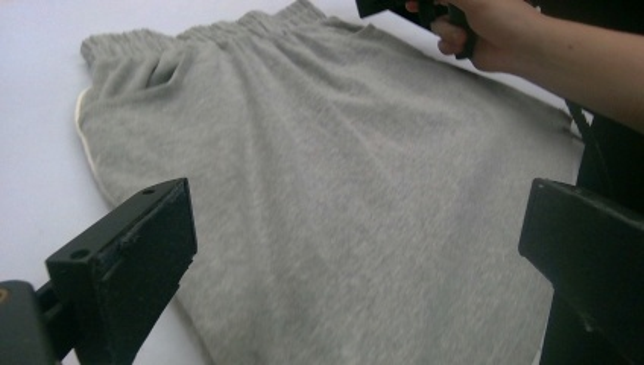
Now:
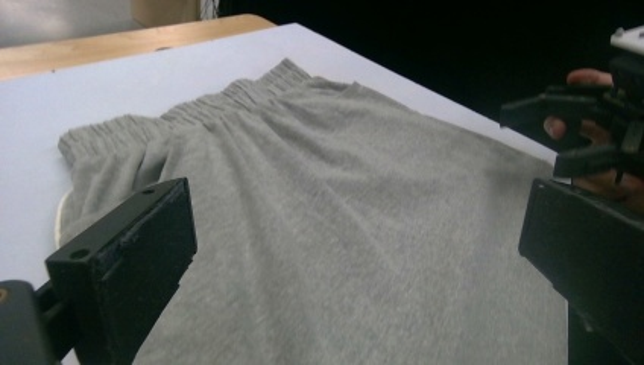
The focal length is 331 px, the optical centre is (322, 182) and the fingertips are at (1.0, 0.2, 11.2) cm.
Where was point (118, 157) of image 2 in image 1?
[134, 60]
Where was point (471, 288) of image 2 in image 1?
[467, 203]
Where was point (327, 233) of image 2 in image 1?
[328, 144]
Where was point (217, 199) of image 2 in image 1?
[224, 101]
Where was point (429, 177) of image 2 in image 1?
[436, 110]
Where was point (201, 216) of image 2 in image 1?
[207, 113]
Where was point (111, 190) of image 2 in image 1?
[127, 85]
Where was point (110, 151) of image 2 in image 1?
[126, 55]
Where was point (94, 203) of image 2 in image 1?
[111, 92]
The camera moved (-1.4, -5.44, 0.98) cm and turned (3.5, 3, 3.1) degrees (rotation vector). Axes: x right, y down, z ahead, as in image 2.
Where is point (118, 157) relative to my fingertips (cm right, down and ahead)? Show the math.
Match in image 1: (134, 60)
Lens distortion: small
Without the rotation = (134, 60) rotated by (-3.5, -3, -3.1) degrees = (108, 90)
Parallax in y = 90 − 157 = -67 px
Pixels from centre = 90 − 182 = -92 px
Depth = (focal length × move down − pixels from centre × move ahead) ÷ parallax = (331 × (-5.44) − (-92) × 0.98) ÷ (-67) = (-1800.64 − (-90.16)) ÷ (-67) = -1710.48 ÷ (-67) = 25.5 cm
Right of the camera = (x − centre x) × depth ÷ focal length = (118 − 322) × 25.5 ÷ 331 = -15.7 cm
Down from the camera = (y − centre y) × depth ÷ focal length = (157 − 182) × 25.5 ÷ 331 = -1.9 cm
Offset = (right, down, depth) − fingertips = (-15.7, -1.9, 25.5) − (1.0, 0.2, 11.2) = (-16.7, -2.1, 14.3) cm
Between the fingers? no
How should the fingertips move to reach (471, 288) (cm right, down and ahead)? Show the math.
Match in image 1: (467, 203)
Lens distortion: small
Without the rotation = (467, 203) rotated by (-3.5, -3, -3.1) degrees = (449, 215)
Parallax in y = 215 − 288 = -73 px
Pixels from centre = 215 − 182 = 33 px
Depth = (focal length × move down − pixels from centre × move ahead) ÷ parallax = (331 × (-5.44) − 33 × 0.98) ÷ (-73) = (-1800.64 − 32.34) ÷ (-73) = -1832.98 ÷ (-73) = 25.1 cm
Right of the camera = (x − centre x) × depth ÷ focal length = (471 − 322) × 25.1 ÷ 331 = 11.3 cm
Down from the camera = (y − centre y) × depth ÷ focal length = (288 − 182) × 25.1 ÷ 331 = 8.0 cm
Offset = (right, down, depth) − fingertips = (11.3, 8.0, 25.1) − (1.0, 0.2, 11.2) = (10.3, 7.8, 13.9) cm
Between the fingers? no
